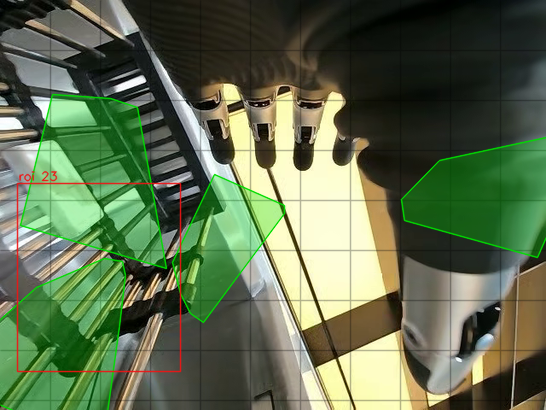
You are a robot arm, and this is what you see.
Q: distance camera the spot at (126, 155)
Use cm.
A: 33.4 centimeters
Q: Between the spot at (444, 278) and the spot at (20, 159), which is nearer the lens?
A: The spot at (444, 278)
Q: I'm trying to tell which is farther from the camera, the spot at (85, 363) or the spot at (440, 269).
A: The spot at (85, 363)
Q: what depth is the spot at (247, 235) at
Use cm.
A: 46.8 centimeters
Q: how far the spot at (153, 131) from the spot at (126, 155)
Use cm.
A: 4.5 centimeters
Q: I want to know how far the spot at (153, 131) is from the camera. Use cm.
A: 34.2 centimeters
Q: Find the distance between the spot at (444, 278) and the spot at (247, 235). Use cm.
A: 41.4 centimeters
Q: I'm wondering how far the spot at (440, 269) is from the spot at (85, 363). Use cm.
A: 18.6 centimeters
